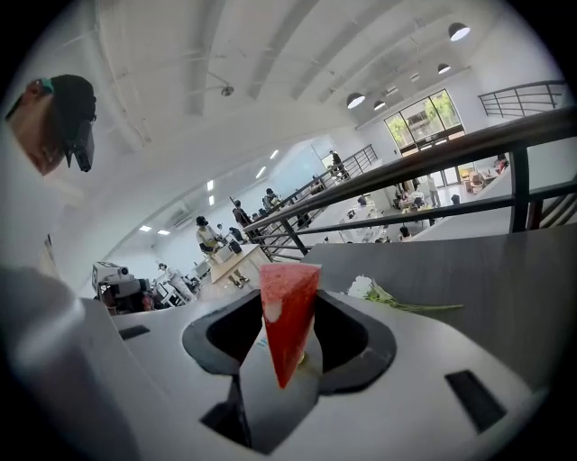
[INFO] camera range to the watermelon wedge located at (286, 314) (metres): 0.077
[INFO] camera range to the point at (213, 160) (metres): 1.937
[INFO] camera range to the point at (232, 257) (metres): 2.006
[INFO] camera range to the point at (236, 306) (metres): 0.069
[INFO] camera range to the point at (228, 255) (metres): 2.099
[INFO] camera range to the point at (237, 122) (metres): 2.029
